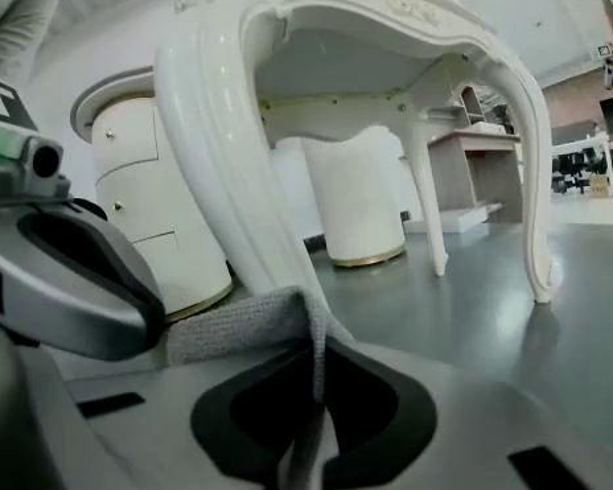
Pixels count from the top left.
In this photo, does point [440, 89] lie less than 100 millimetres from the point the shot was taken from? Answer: no
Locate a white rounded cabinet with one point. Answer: [145, 201]
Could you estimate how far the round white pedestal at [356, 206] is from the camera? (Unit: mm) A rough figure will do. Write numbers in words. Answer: five hundred seventy-eight millimetres
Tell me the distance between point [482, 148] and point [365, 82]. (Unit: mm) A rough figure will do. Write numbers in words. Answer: one thousand eight millimetres
